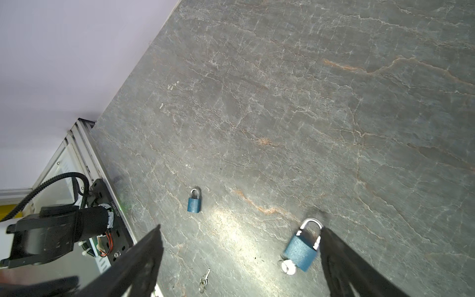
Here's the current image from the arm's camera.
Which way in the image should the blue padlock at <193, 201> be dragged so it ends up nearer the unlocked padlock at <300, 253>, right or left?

right

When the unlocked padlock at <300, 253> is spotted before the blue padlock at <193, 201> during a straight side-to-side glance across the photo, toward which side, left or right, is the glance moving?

left

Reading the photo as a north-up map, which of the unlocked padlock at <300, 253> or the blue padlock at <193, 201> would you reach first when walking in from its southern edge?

the unlocked padlock

